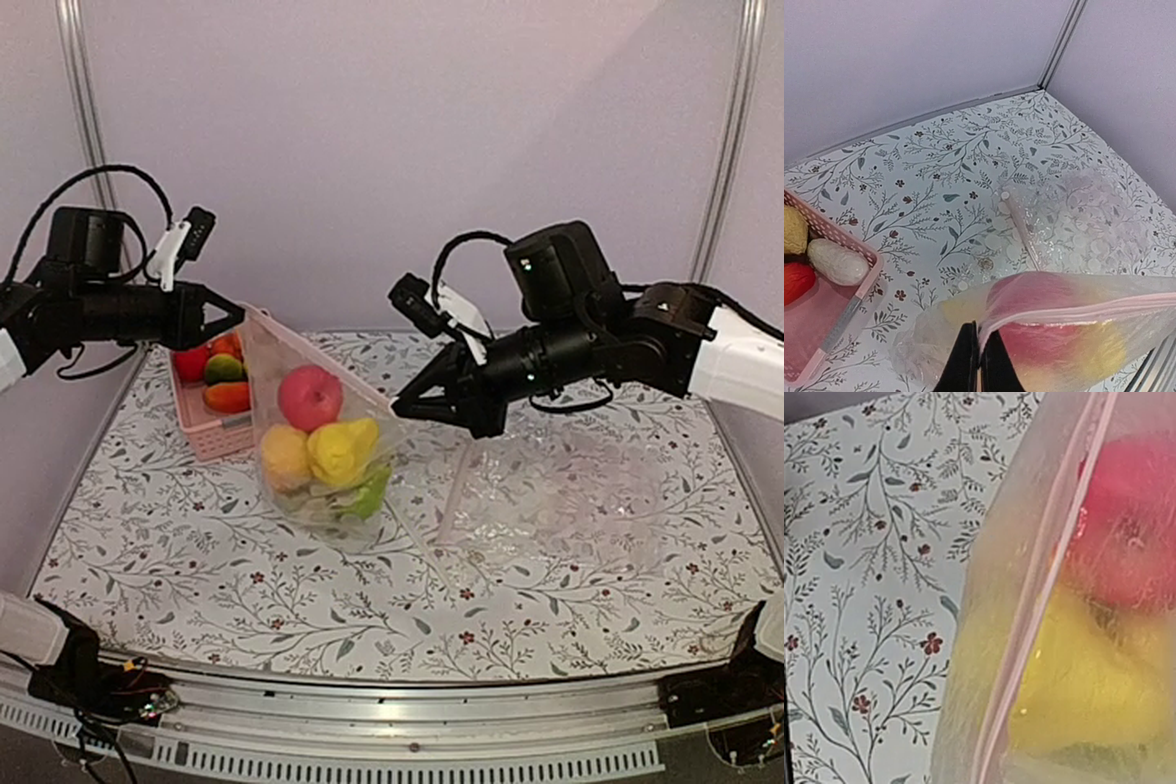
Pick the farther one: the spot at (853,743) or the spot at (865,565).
the spot at (865,565)

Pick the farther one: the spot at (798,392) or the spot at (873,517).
the spot at (798,392)

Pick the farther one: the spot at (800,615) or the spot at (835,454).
the spot at (835,454)

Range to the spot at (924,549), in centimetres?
49.4 cm

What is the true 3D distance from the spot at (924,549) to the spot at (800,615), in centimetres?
13.1 cm

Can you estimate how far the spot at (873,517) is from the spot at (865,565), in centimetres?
5.8 cm

